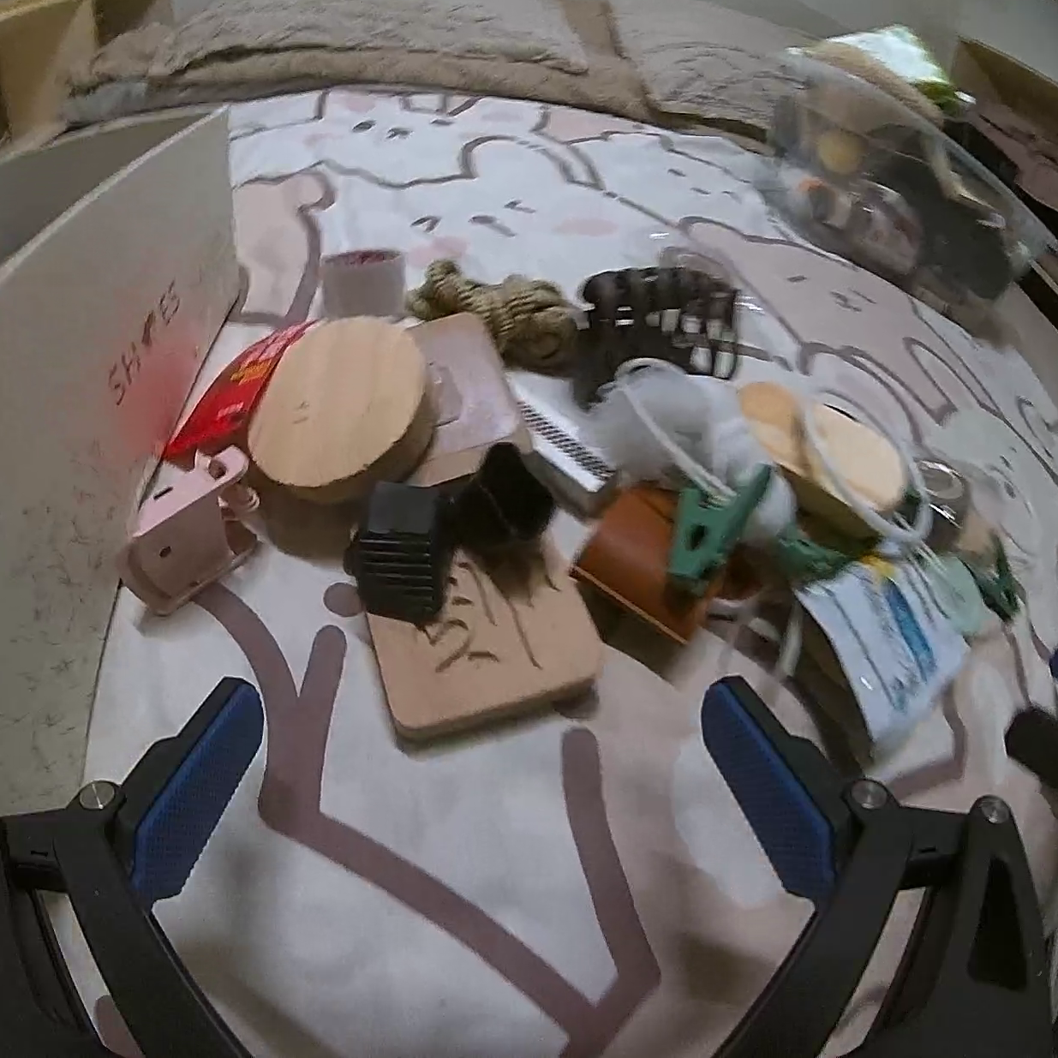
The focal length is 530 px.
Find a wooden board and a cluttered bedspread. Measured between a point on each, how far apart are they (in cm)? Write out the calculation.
Wooden board: at (514, 642), depth ~ 14.7 cm
Cluttered bedspread: at (561, 881), depth ~ 11.9 cm
Offset in the image plane ~ 6.5 cm
Depth offset = 14.7 - 11.9 = 2.8 cm
Straight-line distance = sqrt(offset in the image plane**2 + depth offset**2) = sqrt(6.5**2 + 2.8**2) = 7.1 cm
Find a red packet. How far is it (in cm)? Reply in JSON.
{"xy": [218, 417], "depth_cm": 17.2}
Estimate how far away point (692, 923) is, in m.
0.111
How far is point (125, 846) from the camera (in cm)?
5.6
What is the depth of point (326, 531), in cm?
18.1
